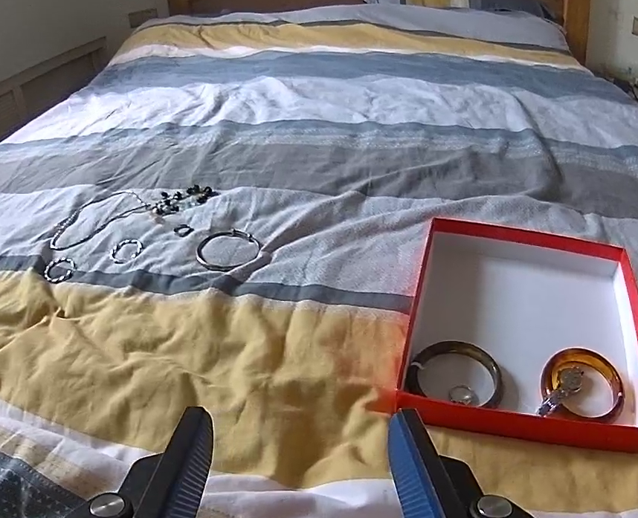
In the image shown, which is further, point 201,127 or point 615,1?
point 615,1

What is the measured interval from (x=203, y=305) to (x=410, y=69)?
93.6 centimetres

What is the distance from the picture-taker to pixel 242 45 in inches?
56.80

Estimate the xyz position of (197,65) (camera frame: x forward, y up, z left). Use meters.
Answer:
(1.316, 0.616, 0.373)

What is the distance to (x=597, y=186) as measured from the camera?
1.830 feet

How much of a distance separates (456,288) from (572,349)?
0.124 m

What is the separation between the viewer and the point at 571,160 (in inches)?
24.74

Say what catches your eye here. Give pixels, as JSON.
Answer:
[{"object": "small ring", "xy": [461, 392]}]

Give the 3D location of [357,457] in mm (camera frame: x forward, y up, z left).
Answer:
(287, -133, -27)

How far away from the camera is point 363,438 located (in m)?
0.300

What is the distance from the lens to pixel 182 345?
0.372 meters

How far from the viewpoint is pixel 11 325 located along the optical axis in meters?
0.402

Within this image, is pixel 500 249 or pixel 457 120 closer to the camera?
pixel 500 249

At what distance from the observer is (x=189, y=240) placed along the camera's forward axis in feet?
1.650

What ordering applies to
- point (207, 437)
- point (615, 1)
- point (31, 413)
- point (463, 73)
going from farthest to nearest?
point (615, 1), point (463, 73), point (31, 413), point (207, 437)

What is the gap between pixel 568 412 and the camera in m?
0.292

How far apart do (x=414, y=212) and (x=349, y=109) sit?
395 millimetres

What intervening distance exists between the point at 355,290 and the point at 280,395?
5.47 inches
